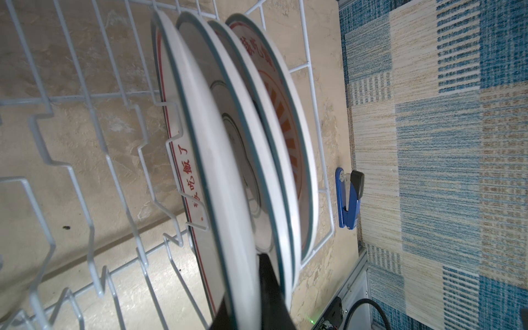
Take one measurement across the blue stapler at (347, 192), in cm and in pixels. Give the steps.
True span ≈ 14.4 cm
Endpoints: (342, 227), (350, 173)
Span in the image = sqrt((350 - 342)^2 + (227 - 173)^2) = 55 px
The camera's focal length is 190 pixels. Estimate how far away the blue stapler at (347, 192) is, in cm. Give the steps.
Distance from the camera = focal length * true span / span in the image = 190 * 14.4 / 55 = 49.7 cm
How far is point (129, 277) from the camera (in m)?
0.197
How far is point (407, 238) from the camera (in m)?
0.536
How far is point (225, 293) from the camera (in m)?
0.061
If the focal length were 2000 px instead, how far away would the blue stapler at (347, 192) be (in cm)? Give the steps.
Distance from the camera = focal length * true span / span in the image = 2000 * 14.4 / 55 = 523.6 cm
